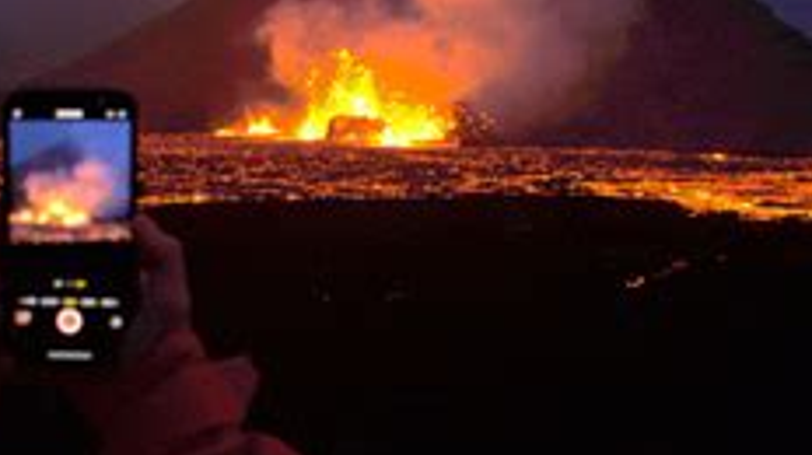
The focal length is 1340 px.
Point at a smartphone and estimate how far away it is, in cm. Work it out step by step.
Pixel: (68, 225)
Opposite edges: (68, 365), (71, 92)
Apparent size = sqrt((71 - 68)**2 + (365 - 92)**2) = 273 px
Actual size ~ 15.2 cm
Distance = focal length * actual size / apparent size = 1340 * 15.2 / 273 = 74.6 cm
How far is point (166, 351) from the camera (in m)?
0.60
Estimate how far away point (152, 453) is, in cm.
58.1
